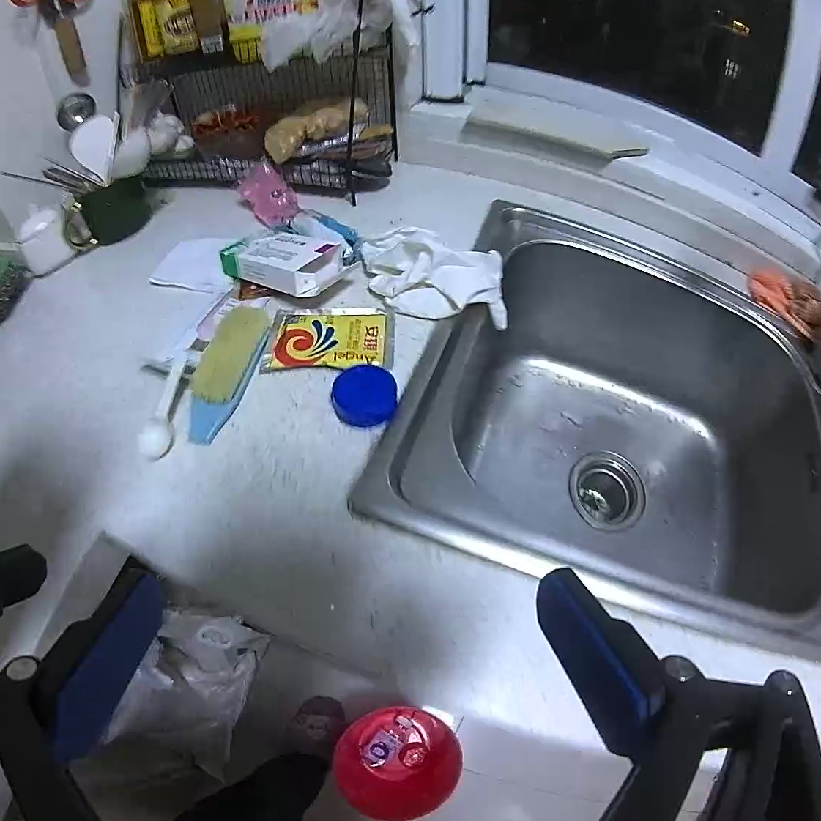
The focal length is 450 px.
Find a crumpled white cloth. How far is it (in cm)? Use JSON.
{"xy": [431, 276], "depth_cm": 32.3}
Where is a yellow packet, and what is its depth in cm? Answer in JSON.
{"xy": [335, 340], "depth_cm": 32.2}
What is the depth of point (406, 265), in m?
0.332
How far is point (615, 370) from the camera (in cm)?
48.1
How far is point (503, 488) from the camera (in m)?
0.456
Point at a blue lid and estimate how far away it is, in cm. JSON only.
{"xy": [365, 395], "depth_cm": 28.1}
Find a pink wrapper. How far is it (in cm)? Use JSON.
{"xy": [266, 194], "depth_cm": 41.6}
